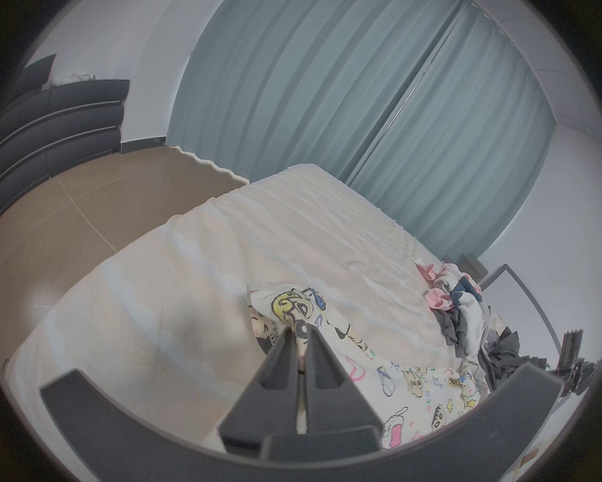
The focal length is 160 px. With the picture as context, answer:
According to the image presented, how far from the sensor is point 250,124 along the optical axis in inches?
40.64

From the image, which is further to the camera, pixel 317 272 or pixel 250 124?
pixel 250 124

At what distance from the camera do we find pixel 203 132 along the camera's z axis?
1.078 m

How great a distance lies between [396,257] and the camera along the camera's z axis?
1.457 feet

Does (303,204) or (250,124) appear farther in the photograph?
(250,124)

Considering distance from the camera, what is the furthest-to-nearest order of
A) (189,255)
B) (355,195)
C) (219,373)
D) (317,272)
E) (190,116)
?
(190,116)
(355,195)
(317,272)
(189,255)
(219,373)

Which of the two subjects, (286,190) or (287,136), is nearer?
(286,190)

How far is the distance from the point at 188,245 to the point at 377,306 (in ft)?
0.878

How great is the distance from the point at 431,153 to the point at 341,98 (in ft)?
2.404

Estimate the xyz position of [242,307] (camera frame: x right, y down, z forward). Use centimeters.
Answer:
(-5.2, 6.0, 13.5)

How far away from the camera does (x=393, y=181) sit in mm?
1045

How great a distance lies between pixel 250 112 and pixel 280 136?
0.299 m

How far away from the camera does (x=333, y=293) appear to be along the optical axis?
0.205m

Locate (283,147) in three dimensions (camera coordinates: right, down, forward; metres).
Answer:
(-0.121, -0.684, 1.093)

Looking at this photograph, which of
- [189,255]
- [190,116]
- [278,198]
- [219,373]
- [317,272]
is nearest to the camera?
[219,373]

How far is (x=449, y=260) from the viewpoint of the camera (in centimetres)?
131.7

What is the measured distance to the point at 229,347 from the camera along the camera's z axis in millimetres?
104

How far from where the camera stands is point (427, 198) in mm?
1045

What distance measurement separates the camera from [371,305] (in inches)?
8.84

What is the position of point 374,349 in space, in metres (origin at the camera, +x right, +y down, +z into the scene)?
(0.090, 0.132, 0.163)

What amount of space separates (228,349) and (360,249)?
1.032ft

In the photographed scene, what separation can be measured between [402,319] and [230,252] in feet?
0.942

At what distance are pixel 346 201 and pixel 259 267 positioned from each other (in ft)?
1.721
